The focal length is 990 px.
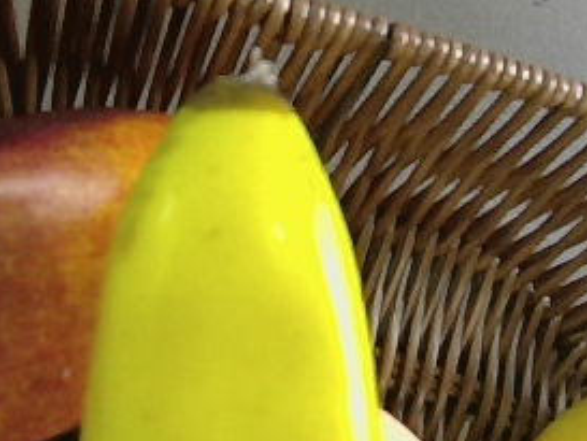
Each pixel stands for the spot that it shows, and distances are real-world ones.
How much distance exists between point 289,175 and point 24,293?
0.171 ft

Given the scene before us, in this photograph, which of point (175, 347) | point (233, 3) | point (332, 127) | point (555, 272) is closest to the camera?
point (175, 347)

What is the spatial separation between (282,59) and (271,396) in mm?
96

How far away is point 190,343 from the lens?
4.50 inches

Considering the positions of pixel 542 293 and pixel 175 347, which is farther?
pixel 542 293

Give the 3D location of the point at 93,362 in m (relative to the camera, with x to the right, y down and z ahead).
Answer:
(-0.025, 0.018, 0.122)

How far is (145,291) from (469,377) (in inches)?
5.46

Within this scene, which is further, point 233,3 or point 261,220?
point 233,3

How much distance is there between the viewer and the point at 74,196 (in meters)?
0.16

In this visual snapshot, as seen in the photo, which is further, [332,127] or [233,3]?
[332,127]

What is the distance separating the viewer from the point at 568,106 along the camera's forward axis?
203 mm

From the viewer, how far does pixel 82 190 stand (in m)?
0.16

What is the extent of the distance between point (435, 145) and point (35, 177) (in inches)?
3.59

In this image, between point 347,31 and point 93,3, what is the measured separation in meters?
0.05

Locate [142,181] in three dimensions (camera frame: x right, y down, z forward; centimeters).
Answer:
(-2.0, -0.5, 13.2)

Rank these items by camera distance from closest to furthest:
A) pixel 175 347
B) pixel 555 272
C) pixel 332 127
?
pixel 175 347 < pixel 332 127 < pixel 555 272

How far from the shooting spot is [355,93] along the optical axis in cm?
20.0

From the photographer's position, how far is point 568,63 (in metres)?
0.26

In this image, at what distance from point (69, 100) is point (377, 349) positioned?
92mm

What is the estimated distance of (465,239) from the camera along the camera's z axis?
236 mm

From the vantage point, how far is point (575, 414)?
0.22 meters

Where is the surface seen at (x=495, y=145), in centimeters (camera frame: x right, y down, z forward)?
(4.2, -1.6, 21.2)

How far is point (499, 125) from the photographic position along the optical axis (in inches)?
8.26
